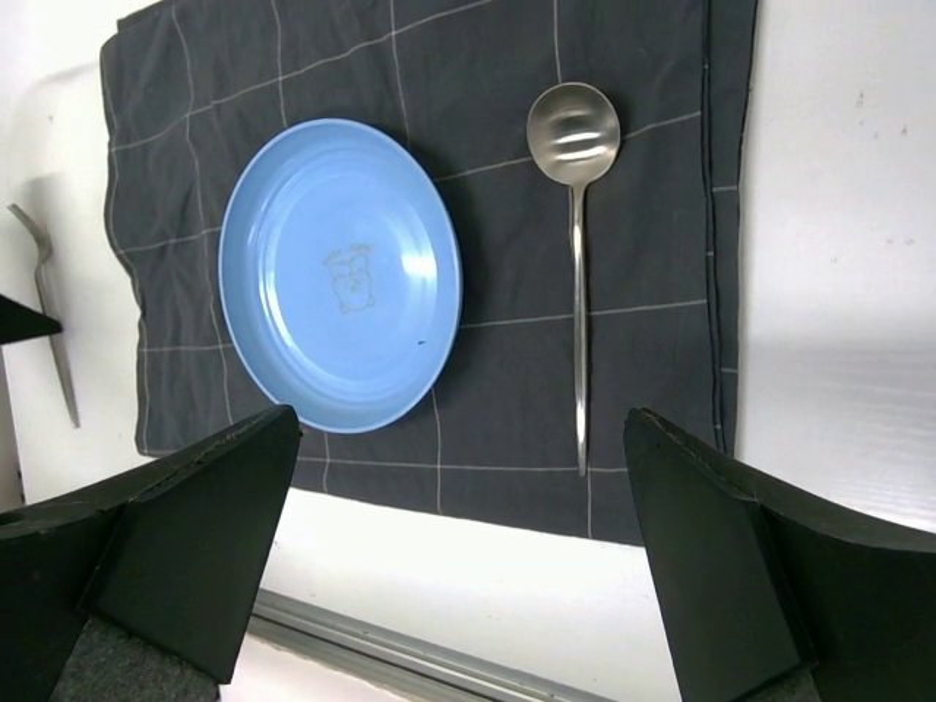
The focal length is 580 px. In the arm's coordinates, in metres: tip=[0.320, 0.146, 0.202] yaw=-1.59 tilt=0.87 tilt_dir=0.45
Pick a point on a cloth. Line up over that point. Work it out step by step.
Cloth: pixel (644, 367)
Going straight down, the gripper lands at: (633, 346)
Error right in the image ≈ 0.005 m
Error up in the image ≈ -0.011 m
Image right, in the arm's axes = (cos(yaw), sin(yaw)) = (cos(-1.59), sin(-1.59)) = (-0.019, -1.000)
Image up, in the arm's axes = (-sin(yaw), cos(yaw)) = (1.000, -0.019)
Move = error right * image right + error up * image up = 0.005 * (-0.019, -1.000) + (-0.011) * (1.000, -0.019) = (-0.011, -0.005) m
Goal = tip + move = (0.320, 0.146) + (-0.011, -0.005) = (0.309, 0.141) m
Length of the move = sqrt((-0.011)^2 + (-0.005)^2) = 0.012 m
Lined up to begin with (within 0.02 m)? 0.012 < 0.02, so yes
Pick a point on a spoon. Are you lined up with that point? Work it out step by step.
Spoon: pixel (575, 220)
Going straight down, the gripper lands at: (633, 346)
Error right in the image ≈ -0.032 m
Error up in the image ≈ 0.067 m
Image right, in the arm's axes = (cos(yaw), sin(yaw)) = (cos(-1.59), sin(-1.59)) = (-0.019, -1.000)
Image up, in the arm's axes = (-sin(yaw), cos(yaw)) = (1.000, -0.019)
Move = error right * image right + error up * image up = -0.032 * (-0.019, -1.000) + 0.067 * (1.000, -0.019) = (0.068, 0.031) m
Goal = tip + move = (0.320, 0.146) + (0.068, 0.031) = (0.388, 0.177) m
Length of the move = sqrt(0.068^2 + 0.031^2) = 0.075 m
Lined up (within 0.02 m)? 0.075 >= 0.02, so no
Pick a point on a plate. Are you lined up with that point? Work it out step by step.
Plate: pixel (338, 275)
Going straight down, the gripper lands at: (633, 346)
Error right in the image ≈ -0.201 m
Error up in the image ≈ 0.038 m
Image right, in the arm's axes = (cos(yaw), sin(yaw)) = (cos(-1.59), sin(-1.59)) = (-0.019, -1.000)
Image up, in the arm's axes = (-sin(yaw), cos(yaw)) = (1.000, -0.019)
Move = error right * image right + error up * image up = -0.201 * (-0.019, -1.000) + 0.038 * (1.000, -0.019) = (0.042, 0.200) m
Goal = tip + move = (0.320, 0.146) + (0.042, 0.200) = (0.362, 0.346) m
Length of the move = sqrt(0.042^2 + 0.200^2) = 0.204 m
Lined up (within 0.02 m)? 0.204 >= 0.02, so no
